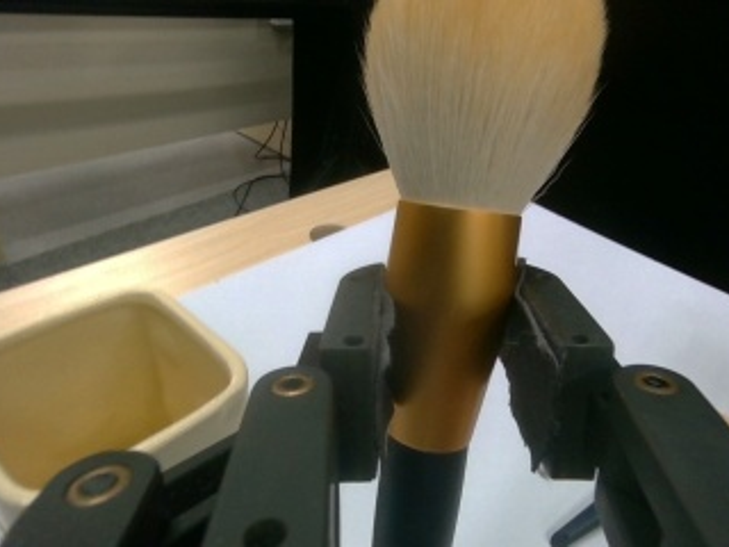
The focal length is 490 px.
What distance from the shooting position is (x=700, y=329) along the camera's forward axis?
0.45 meters

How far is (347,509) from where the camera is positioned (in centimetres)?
26.4

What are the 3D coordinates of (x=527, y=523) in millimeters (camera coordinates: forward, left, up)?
(270, -92, -140)

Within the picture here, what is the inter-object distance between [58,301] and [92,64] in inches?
44.93

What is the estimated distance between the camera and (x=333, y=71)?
1.33m

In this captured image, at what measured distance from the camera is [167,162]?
1.70 meters

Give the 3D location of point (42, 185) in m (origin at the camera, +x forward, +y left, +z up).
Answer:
(1.423, 0.893, 0.244)

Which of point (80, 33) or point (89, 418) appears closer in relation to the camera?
point (89, 418)

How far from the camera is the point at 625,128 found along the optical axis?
91.3 cm

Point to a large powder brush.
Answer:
(461,297)

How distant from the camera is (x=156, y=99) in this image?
1.44 m

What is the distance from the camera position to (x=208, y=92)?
1.56 m

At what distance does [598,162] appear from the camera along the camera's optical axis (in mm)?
972

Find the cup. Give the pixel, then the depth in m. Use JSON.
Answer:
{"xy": [87, 388], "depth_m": 0.221}

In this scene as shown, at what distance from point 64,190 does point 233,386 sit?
1556 millimetres

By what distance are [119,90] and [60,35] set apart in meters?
0.18

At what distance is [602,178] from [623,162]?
5.2cm

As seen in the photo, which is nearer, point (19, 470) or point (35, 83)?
point (19, 470)

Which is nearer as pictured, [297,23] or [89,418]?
[89,418]
